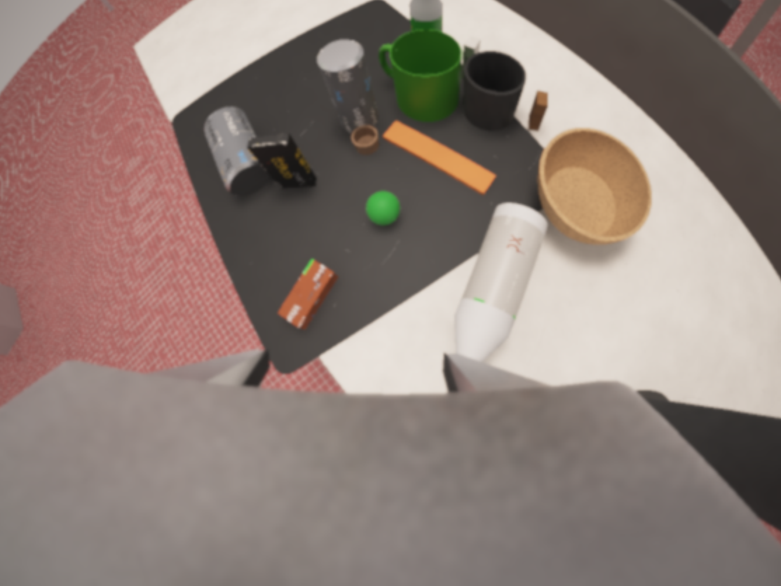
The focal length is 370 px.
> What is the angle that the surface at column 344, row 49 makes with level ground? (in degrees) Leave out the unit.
0
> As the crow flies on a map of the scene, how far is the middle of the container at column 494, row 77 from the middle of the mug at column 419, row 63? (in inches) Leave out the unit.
3.5
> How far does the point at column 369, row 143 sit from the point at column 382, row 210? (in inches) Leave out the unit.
4.1
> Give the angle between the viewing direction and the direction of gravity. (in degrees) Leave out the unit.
12
